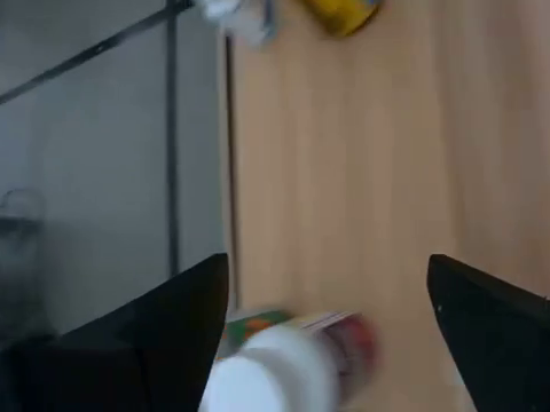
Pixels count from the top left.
Give the straight-line distance between the white-capped bottle located at column 276, row 366 and the tool tip.
A: 6.2 cm
B: 9.7 cm
B
